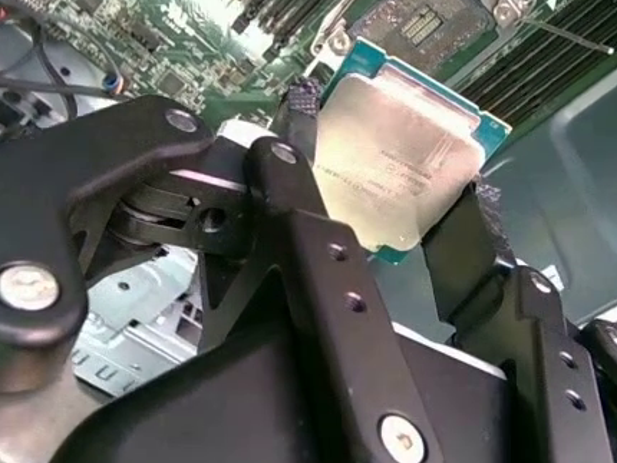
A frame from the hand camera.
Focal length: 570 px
Input: At what distance from the camera does the surface at (x=125, y=361) appear?
Output: 0.34m.
Input: Given 0.12m, is the surface at (x=91, y=2) nearer the camera than that? (yes/no)
Output: No.
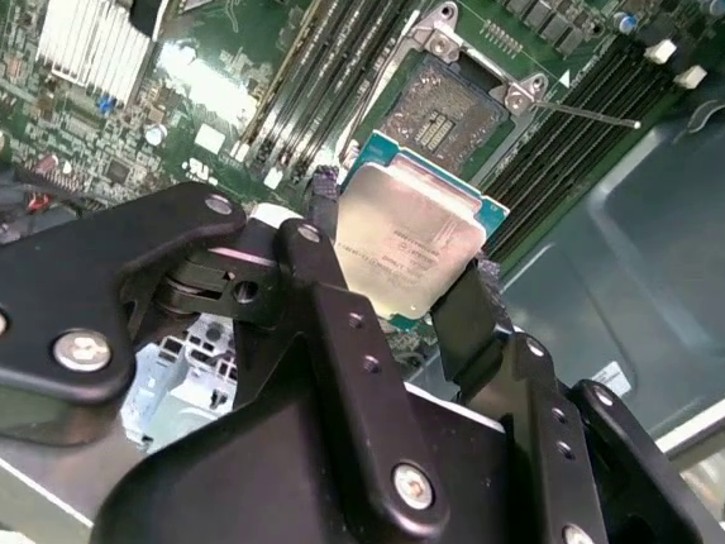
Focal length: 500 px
Input: At what distance from the camera does the surface at (x=206, y=86) appear?
Output: 0.25m.
Input: Given 0.4m, is the surface at (x=724, y=299) nearer the camera than that? (yes/no)
Output: Yes.
